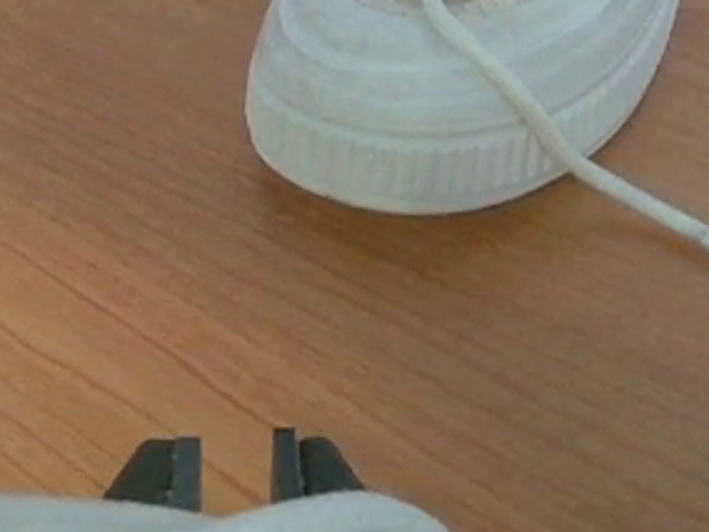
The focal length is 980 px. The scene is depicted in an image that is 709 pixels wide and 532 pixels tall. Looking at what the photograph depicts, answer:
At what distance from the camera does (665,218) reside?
0.843ft

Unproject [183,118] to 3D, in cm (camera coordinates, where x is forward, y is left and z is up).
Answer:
(29.5, 5.3, 4.5)

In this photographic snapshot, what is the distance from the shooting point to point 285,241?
266mm

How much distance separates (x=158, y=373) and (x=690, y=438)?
12.3 cm

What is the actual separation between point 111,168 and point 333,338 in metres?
0.088

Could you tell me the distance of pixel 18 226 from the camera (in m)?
0.273

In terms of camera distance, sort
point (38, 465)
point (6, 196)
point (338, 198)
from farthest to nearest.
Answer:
point (6, 196) > point (338, 198) > point (38, 465)

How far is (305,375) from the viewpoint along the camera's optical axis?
0.796 feet

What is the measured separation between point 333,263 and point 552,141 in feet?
0.209

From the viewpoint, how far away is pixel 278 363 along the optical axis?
0.245m

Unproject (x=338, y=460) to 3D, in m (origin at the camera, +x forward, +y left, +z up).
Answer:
(0.090, 0.002, -0.017)

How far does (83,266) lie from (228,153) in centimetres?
5.4

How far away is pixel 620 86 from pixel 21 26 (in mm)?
199

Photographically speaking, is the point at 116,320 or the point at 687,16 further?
the point at 687,16

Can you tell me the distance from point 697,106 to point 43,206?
18.9cm

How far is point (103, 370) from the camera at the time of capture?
245 millimetres

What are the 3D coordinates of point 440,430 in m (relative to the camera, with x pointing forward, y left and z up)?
(0.233, -0.019, -0.037)

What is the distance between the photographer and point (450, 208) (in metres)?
0.250

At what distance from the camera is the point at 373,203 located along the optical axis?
0.249 metres

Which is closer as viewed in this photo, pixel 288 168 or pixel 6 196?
pixel 288 168

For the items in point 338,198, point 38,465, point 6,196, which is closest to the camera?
point 38,465

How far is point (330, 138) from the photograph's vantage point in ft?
0.786

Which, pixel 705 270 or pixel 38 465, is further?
pixel 705 270
